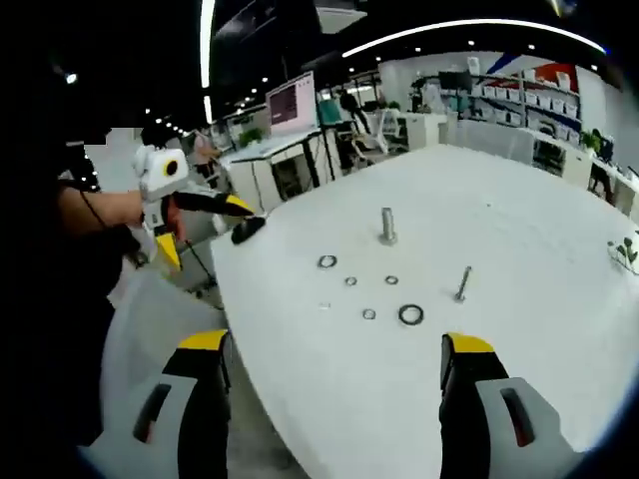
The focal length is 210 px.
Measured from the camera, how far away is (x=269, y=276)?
0.35m

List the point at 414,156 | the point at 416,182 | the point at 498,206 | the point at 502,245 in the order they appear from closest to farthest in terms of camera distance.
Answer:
1. the point at 502,245
2. the point at 498,206
3. the point at 416,182
4. the point at 414,156

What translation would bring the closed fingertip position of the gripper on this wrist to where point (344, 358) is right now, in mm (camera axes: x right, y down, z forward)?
(17, 71, 93)

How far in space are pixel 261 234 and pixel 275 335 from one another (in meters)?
0.26

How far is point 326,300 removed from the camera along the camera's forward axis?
0.29 metres

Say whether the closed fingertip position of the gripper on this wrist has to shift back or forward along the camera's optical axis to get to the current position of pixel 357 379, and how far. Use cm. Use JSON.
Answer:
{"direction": "forward", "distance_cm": 7.1}

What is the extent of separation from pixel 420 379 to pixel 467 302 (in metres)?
0.13

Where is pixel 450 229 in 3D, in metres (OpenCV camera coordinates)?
(0.240, -0.029, 0.362)

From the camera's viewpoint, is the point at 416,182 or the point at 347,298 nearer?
the point at 347,298

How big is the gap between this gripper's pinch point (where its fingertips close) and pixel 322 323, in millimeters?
143

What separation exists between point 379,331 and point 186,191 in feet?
1.09

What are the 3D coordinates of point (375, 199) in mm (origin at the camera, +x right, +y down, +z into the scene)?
(118, -108, 496)

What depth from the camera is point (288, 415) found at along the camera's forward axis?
6.71 inches

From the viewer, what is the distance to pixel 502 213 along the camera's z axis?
372 millimetres

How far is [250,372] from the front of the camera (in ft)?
0.71

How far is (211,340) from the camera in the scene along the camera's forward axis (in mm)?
90

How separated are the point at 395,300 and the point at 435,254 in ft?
0.38

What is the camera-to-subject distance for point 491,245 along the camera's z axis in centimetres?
30.6

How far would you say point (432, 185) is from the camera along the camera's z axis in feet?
1.70

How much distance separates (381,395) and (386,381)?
0.057ft

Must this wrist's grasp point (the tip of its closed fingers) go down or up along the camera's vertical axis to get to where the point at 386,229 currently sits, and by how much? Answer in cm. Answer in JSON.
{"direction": "up", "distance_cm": 8.7}

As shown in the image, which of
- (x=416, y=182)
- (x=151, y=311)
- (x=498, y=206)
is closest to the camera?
(x=151, y=311)

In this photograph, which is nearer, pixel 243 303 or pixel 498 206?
pixel 243 303

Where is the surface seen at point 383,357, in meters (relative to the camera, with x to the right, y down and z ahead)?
(0.065, 0.130, 0.211)

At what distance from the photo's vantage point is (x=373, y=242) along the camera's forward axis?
37.2 centimetres

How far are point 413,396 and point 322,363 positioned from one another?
0.364ft

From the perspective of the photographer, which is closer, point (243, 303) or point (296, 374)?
point (296, 374)
